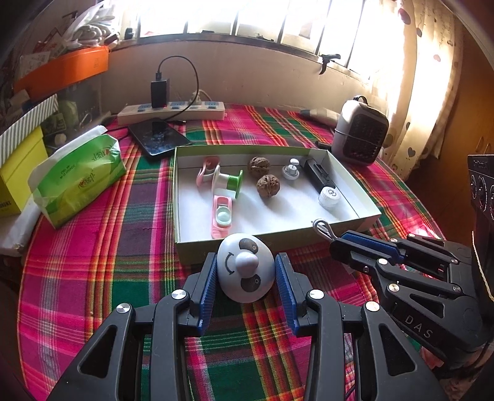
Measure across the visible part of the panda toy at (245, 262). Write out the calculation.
Actual span ≈ 4.4 cm
Endpoints: (245, 233), (245, 303)
Span in the image = 303 − 233 = 70 px
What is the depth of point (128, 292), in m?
0.130
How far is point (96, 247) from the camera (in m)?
0.148
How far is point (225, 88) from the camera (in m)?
0.485
